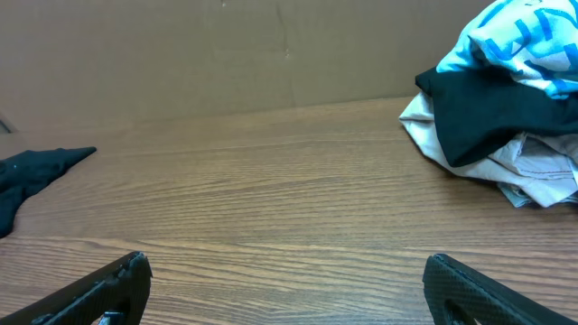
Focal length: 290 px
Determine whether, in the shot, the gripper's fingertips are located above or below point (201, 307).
above
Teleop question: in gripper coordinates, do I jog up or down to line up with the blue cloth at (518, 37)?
up
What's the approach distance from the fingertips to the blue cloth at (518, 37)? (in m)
0.234
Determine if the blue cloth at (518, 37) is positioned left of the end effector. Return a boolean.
false
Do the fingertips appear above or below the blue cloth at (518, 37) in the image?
below
